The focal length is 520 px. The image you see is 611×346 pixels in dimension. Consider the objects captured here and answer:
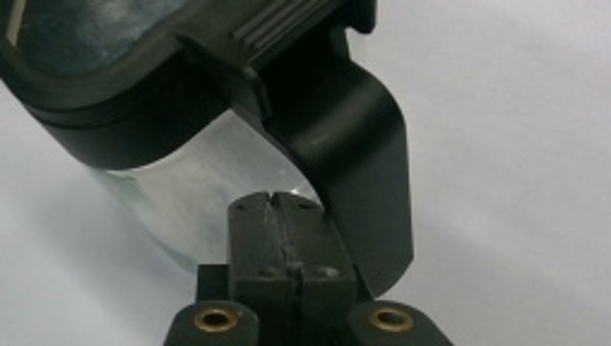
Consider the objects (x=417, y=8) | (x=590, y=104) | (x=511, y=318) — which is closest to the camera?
(x=511, y=318)

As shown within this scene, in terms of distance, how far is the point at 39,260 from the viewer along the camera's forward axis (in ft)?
0.54

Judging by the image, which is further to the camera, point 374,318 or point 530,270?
point 530,270

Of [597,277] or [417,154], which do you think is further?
[417,154]

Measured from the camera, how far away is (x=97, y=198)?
6.83 inches

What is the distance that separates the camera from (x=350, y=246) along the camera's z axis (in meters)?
0.09

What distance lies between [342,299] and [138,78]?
0.05 meters

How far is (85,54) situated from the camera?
88 millimetres

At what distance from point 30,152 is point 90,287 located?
0.216 ft

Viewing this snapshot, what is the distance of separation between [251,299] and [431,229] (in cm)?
8.6

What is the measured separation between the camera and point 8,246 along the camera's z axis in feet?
0.55

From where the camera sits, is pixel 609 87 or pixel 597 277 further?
pixel 609 87

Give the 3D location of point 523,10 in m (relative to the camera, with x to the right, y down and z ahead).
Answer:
(0.070, -0.053, 0.187)

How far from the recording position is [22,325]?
153mm

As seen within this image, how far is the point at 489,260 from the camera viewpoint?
145 mm

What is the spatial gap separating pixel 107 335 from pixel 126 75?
0.10 m

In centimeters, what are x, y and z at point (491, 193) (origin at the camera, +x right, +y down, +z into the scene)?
(5.1, 0.6, 15.5)

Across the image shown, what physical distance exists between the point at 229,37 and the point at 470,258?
0.311 feet

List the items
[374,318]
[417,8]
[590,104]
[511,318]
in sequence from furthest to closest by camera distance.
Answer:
[417,8] > [590,104] > [511,318] > [374,318]

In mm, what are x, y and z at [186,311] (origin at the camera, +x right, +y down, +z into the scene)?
(-17, 19, 71)

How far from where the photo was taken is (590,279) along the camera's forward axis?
13.9 centimetres

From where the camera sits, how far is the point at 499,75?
0.17 m

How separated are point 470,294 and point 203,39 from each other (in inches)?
3.84
